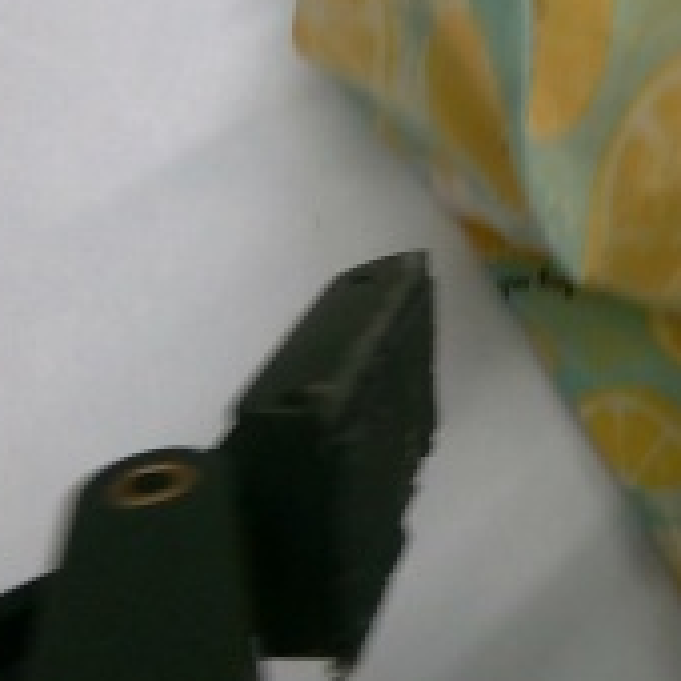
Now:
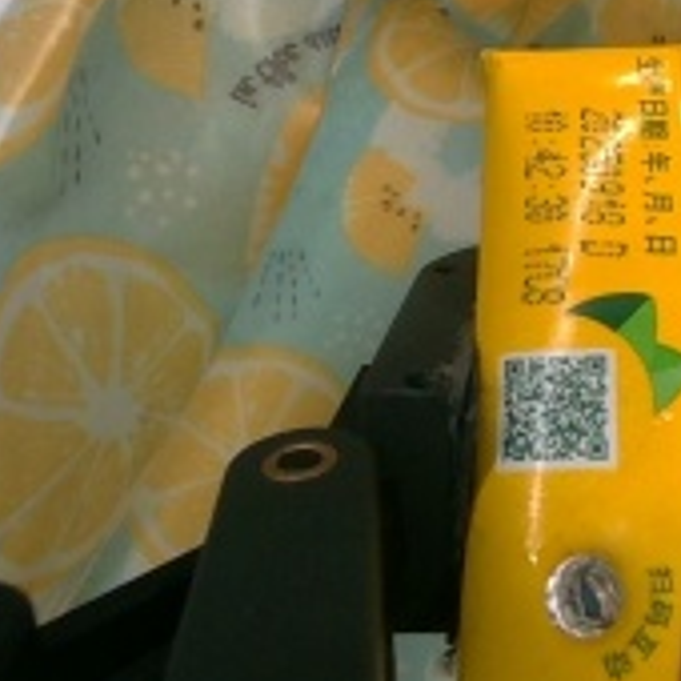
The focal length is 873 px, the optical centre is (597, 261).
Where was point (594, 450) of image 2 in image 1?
out of view
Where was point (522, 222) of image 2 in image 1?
out of view
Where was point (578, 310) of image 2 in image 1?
out of view
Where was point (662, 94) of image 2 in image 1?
out of view
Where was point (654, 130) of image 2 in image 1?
out of view
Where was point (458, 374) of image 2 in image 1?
on the gripper
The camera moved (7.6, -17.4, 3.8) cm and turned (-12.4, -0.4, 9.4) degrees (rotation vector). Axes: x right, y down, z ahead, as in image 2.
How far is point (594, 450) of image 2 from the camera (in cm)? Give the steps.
Match in image 1: out of view, so can't triangulate
Depth ≈ 7.5 cm
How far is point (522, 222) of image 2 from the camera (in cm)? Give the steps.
Match in image 1: out of view, so can't triangulate
Depth ≈ 8.5 cm
